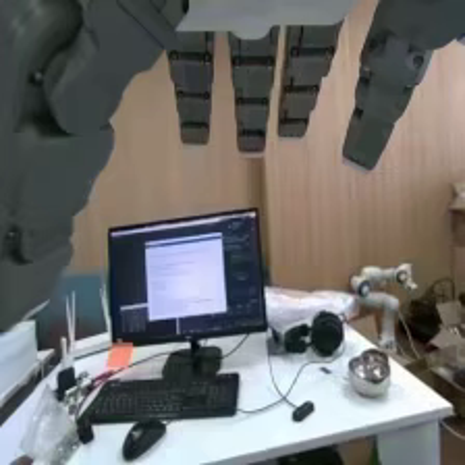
- Image-space vertical direction needed to move the black-framed monitor onto the mouse: up or down?
- Down
- Looking at this image, is the metal bowl at x=370, y=372 narrow enough for a gripper whose fingers open to 7 centimeters?
- Nope
- I need the image direction: is the black-framed monitor up or down from the metal bowl at x=370, y=372 in this shot?
- Up
